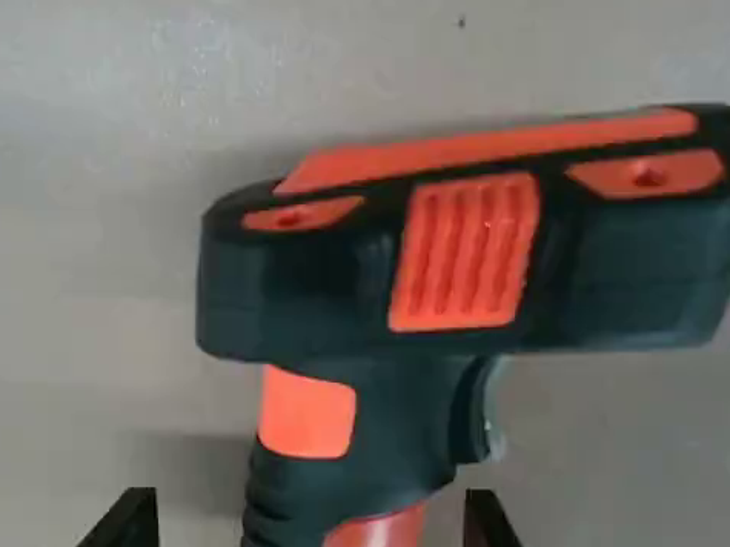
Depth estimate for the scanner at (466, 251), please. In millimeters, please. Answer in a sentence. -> From where the picture was taken, the scanner at (466, 251) is about 97 millimeters away.
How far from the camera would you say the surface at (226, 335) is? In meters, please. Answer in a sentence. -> The camera is separated from the surface at (226, 335) by 0.108 meters.
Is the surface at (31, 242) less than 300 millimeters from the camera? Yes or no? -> Yes
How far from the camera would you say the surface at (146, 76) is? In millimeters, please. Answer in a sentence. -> Looking through the camera, the surface at (146, 76) is about 153 millimeters away.
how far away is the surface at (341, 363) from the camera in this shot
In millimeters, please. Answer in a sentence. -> From where the picture was taken, the surface at (341, 363) is about 112 millimeters away.
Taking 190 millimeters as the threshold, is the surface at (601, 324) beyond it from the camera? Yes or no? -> No
